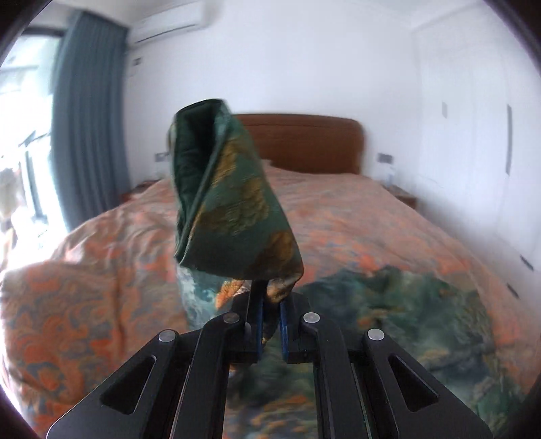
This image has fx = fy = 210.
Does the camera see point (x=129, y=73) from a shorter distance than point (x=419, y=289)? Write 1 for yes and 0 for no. 0
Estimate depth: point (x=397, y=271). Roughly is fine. Estimated at 46 centimeters.
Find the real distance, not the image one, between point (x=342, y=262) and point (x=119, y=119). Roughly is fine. Roughly 249 centimeters in a straight line.
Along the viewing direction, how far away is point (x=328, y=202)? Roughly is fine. I'd estimate 105 centimeters.
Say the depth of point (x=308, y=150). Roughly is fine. Its depth is about 177 centimeters.
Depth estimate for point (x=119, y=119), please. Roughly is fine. Its depth is about 165 centimeters.
